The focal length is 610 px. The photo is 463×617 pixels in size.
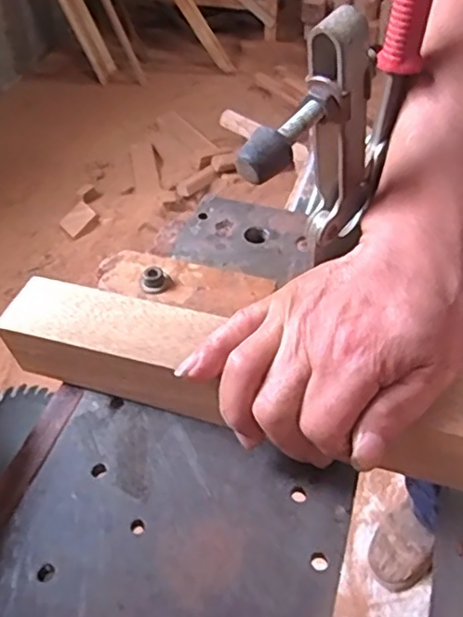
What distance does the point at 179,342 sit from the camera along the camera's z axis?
32.9cm

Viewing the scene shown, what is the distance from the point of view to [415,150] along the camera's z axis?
0.315 m

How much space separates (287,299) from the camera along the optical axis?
12.20 inches

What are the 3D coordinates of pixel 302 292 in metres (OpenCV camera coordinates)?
(0.036, -0.008, 0.310)

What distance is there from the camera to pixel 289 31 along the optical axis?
2.293m

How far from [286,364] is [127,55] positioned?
7.436ft

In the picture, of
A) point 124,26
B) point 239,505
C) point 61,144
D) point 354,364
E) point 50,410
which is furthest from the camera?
point 124,26

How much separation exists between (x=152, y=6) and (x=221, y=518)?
251.6 centimetres

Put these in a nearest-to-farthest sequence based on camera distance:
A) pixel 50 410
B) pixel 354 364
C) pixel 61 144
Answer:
pixel 354 364
pixel 50 410
pixel 61 144

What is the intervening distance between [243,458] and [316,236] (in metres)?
0.128

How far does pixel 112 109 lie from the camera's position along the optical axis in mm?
2108

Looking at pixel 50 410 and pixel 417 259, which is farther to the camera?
pixel 50 410

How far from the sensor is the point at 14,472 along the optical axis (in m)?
0.330

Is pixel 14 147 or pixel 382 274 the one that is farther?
pixel 14 147

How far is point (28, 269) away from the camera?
1582 mm

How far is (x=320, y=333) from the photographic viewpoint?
0.926 feet

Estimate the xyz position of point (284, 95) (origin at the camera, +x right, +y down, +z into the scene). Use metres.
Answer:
(0.188, -0.750, 2.094)

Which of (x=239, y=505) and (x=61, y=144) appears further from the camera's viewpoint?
(x=61, y=144)

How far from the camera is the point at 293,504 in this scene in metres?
0.314

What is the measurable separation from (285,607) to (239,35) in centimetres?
231.5

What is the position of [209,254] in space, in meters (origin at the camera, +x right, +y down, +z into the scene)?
(-0.016, -0.040, 0.439)

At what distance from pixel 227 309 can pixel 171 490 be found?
10.1 centimetres

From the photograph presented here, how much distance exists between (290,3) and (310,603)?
2.323 m
